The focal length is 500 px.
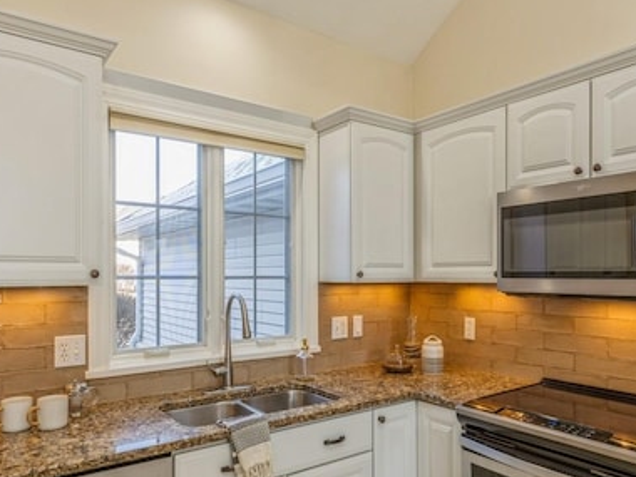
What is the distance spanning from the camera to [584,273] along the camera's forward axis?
6.21ft

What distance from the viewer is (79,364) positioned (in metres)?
1.93

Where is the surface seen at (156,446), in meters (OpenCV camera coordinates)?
(-0.50, 0.65, 1.51)

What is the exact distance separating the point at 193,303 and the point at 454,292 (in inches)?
57.1

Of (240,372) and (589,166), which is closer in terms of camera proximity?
(589,166)

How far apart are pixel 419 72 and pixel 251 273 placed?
1652mm

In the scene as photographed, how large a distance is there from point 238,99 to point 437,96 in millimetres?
1250

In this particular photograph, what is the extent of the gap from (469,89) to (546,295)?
1264 mm

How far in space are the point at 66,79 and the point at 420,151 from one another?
169 cm

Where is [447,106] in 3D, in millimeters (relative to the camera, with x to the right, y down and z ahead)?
(753, -755, 2951)

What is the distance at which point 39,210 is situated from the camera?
1642mm

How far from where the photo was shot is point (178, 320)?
7.52 ft

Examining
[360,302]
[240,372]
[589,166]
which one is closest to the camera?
[589,166]

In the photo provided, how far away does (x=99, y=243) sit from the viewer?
5.85ft

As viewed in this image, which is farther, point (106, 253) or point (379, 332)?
point (379, 332)

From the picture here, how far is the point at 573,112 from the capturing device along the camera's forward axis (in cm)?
205

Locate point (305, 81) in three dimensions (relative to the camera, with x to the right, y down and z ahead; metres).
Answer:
(-0.06, -0.82, 2.72)

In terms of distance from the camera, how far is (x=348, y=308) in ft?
9.11

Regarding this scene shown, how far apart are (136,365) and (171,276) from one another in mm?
430

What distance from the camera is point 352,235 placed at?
2.46 m

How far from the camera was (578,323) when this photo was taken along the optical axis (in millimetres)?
2259

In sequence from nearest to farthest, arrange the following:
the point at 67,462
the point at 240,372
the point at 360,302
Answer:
the point at 67,462 < the point at 240,372 < the point at 360,302

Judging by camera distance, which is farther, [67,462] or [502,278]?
[502,278]
